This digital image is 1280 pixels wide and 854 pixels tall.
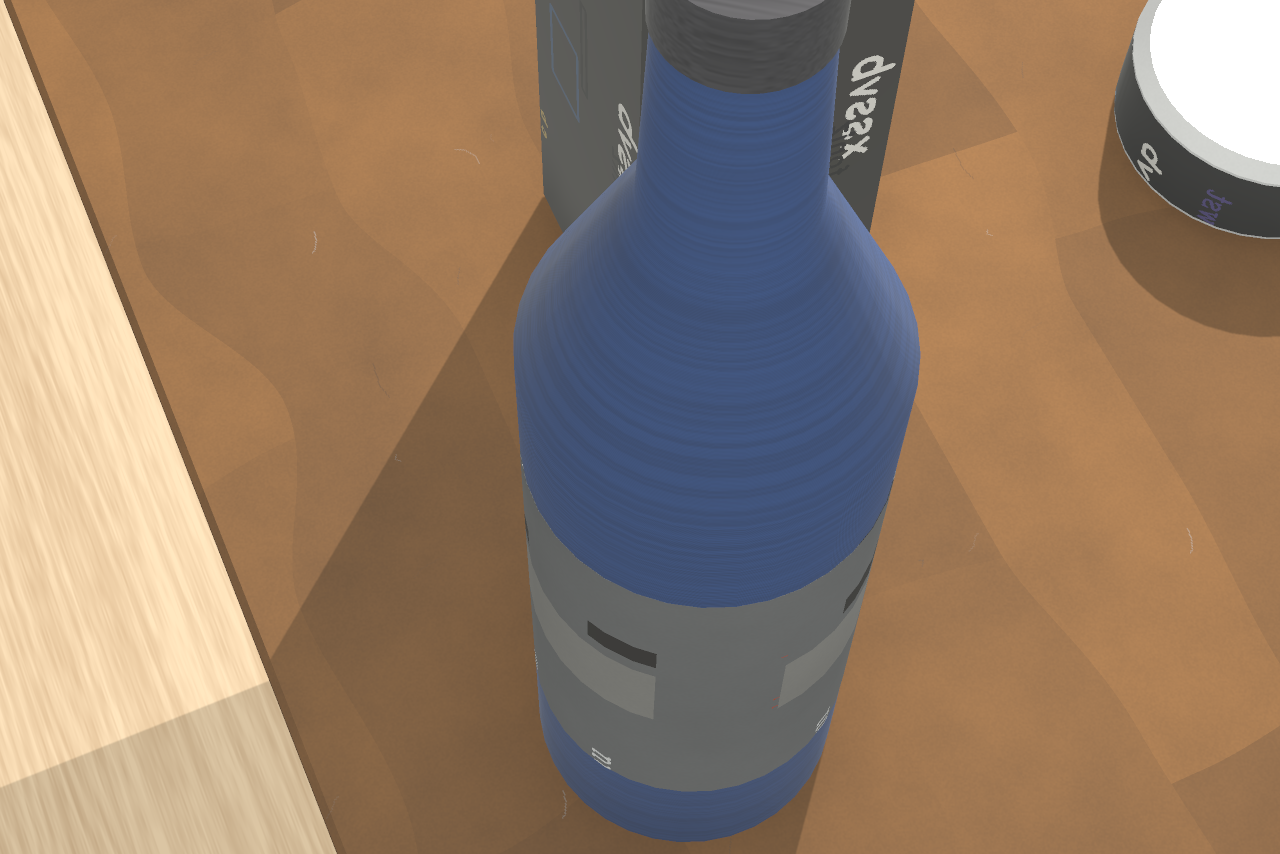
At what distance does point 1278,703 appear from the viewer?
1.900 feet

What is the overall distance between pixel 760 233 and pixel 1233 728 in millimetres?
284

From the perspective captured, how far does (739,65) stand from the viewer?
31.3 cm

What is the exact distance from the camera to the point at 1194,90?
0.628 metres

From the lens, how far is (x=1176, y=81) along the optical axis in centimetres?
62.9

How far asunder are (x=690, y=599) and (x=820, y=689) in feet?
0.277

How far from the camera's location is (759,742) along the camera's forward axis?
1.649ft

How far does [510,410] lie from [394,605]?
0.066 m

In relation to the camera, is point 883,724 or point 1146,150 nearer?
point 883,724

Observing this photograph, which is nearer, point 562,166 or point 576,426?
point 576,426

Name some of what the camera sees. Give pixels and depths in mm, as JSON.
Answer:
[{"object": "bottle", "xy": [709, 431], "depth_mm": 381}]

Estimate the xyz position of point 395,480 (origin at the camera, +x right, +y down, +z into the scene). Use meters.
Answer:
(-0.067, 0.015, 0.606)

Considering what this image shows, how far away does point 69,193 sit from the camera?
1418 mm

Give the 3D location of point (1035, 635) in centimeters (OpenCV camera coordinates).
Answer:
(10.5, 5.5, 58.7)

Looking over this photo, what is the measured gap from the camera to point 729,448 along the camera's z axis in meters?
0.384

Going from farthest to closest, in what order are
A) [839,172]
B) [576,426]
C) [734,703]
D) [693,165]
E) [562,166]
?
[562,166], [839,172], [734,703], [576,426], [693,165]

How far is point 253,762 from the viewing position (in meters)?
1.242

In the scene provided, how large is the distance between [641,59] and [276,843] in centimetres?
81.7
